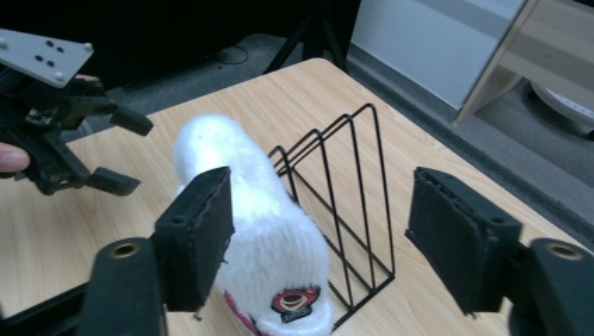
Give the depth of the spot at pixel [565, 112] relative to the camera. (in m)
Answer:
About 1.414m.
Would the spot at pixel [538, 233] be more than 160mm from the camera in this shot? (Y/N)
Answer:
Y
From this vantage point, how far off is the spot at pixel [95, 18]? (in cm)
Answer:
About 114.9cm from the camera.
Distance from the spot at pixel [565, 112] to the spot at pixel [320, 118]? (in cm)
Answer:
153.4cm
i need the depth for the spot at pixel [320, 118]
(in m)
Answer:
Approximately 0.500m.
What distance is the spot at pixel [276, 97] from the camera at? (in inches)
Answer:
It's roughly 20.9in from the lens.
